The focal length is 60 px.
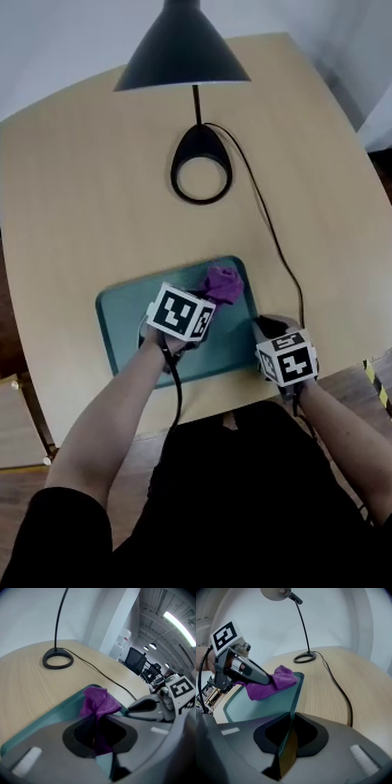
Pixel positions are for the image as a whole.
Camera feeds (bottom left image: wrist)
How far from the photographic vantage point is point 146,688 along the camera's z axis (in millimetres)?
374

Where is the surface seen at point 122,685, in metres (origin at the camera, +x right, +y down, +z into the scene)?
(0.122, -0.004, 0.274)

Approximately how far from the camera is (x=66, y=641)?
0.446 meters

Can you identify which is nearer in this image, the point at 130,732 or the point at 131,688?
the point at 130,732

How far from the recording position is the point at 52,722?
0.285 ft

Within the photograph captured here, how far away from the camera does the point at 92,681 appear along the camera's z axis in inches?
8.42

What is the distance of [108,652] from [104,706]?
1.290 m

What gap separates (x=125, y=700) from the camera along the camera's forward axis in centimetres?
21.4

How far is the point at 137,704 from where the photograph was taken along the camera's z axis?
158mm

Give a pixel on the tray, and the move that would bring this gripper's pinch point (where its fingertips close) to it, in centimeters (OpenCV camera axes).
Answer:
[48,716], offset (-10.3, 1.4, -2.3)

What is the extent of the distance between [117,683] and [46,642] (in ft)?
2.175

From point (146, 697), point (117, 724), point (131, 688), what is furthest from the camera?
point (131, 688)

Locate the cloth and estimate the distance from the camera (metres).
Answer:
[98, 702], 0.118 metres

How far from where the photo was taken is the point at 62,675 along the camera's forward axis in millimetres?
178

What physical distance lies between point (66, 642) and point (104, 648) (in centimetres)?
68.5

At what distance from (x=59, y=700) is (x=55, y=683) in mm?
59

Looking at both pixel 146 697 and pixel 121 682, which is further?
pixel 121 682

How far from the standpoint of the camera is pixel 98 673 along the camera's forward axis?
262 millimetres

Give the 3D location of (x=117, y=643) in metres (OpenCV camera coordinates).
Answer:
(0.485, -1.027, 1.186)
